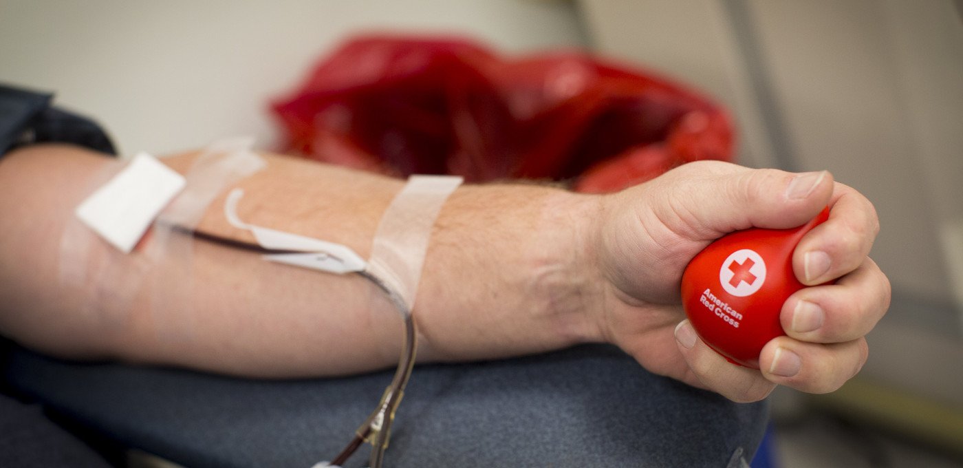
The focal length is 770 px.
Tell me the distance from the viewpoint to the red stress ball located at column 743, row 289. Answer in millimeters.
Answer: ~290mm.
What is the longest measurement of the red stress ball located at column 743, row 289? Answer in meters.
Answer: ~0.069m.
